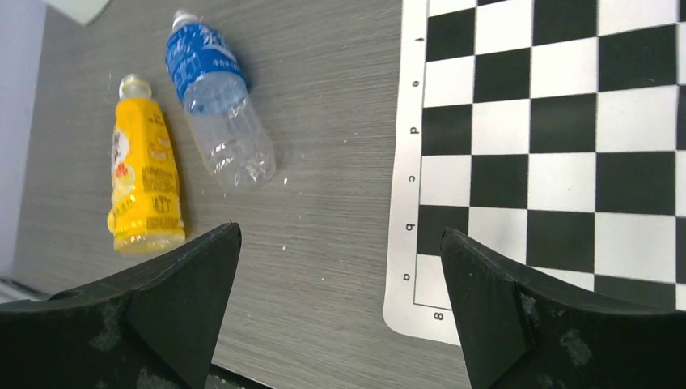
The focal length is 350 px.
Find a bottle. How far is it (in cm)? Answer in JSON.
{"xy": [235, 145], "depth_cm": 29.0}
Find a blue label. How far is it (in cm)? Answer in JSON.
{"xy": [198, 56], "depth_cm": 32.1}
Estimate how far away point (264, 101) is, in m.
0.35
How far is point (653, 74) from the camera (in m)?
0.20
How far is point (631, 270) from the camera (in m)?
0.20
